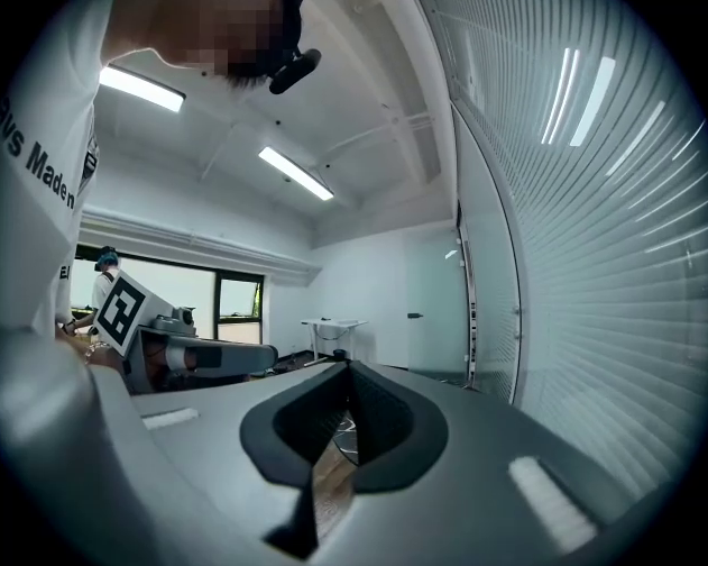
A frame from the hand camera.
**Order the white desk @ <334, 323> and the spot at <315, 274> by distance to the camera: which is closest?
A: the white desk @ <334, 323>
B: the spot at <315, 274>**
A: the white desk @ <334, 323>

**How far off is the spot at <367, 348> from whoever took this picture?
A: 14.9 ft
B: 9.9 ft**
B: 9.9 ft

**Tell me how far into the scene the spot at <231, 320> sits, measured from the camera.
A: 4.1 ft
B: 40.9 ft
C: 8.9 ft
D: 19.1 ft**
C: 8.9 ft

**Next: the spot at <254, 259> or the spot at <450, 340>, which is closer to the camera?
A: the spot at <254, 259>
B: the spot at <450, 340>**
B: the spot at <450, 340>

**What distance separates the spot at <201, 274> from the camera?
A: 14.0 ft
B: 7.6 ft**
B: 7.6 ft

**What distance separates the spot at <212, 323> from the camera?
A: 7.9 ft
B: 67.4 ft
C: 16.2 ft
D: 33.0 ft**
A: 7.9 ft

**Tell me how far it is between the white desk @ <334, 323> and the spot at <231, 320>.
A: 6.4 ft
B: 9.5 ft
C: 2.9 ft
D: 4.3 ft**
A: 6.4 ft

